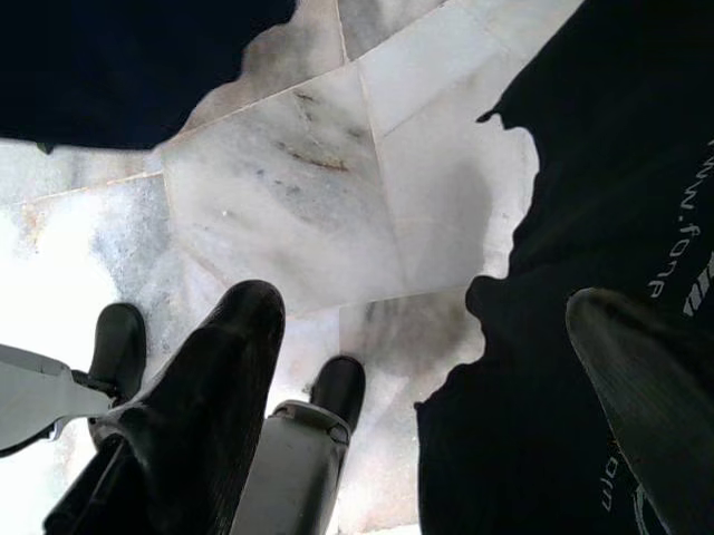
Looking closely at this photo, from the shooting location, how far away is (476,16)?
0.657 metres

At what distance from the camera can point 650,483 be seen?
79 millimetres

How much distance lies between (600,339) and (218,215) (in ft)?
2.058

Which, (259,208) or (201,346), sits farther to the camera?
(259,208)

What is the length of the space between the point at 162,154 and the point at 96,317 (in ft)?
0.852

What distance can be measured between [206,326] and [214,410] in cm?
1.8

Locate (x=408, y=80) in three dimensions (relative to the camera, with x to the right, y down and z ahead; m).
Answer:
(0.077, -0.265, 0.656)

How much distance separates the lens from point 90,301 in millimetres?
662

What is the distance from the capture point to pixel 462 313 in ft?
2.075

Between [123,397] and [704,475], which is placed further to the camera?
[123,397]

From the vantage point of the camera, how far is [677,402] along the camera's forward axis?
7.0cm

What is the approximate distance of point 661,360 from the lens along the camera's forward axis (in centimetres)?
7.4

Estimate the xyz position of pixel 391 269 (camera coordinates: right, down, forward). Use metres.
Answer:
(0.050, 0.011, 0.642)

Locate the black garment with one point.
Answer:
(602, 167)

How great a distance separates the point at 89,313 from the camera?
26.02 inches

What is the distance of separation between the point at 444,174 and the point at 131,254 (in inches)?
18.66

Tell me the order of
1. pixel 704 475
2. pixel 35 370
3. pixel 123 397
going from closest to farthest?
pixel 704 475, pixel 35 370, pixel 123 397

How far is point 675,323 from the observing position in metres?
0.077
